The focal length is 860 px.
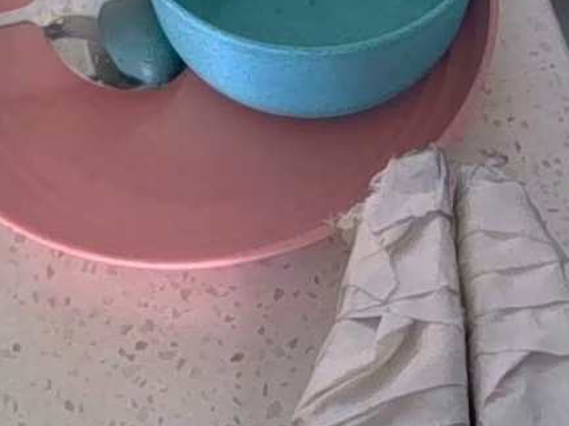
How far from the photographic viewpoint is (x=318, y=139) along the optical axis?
278 millimetres

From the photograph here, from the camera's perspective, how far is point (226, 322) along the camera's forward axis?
27.7 centimetres

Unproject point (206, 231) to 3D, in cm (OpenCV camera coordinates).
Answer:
(-2.3, 0.6, 26.1)

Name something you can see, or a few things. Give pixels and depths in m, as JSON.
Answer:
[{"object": "pink plate", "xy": [69, 143], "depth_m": 0.281}]

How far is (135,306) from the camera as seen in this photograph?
28.2cm

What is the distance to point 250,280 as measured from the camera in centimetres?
28.2

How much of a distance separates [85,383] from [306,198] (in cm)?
9.0

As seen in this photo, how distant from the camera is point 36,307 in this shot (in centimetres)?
28.5

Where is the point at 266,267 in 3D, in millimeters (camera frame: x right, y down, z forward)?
(-5, 18, 283)

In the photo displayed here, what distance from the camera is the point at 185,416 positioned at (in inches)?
10.44

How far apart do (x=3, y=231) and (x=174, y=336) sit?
0.235 ft

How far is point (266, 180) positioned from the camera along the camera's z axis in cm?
27.4

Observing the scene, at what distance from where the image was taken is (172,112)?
290 mm
